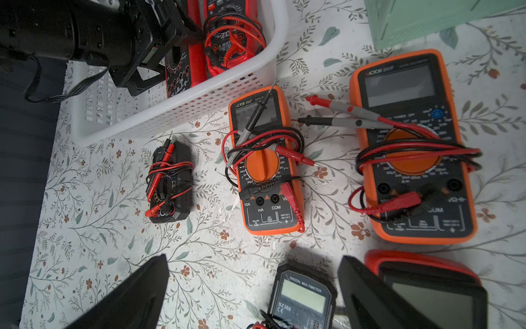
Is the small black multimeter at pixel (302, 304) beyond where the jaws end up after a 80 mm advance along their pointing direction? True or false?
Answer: false
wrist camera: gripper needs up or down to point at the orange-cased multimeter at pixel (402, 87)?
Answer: up
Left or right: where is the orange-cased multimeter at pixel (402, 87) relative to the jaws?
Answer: right
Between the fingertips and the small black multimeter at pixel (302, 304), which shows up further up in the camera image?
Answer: the fingertips
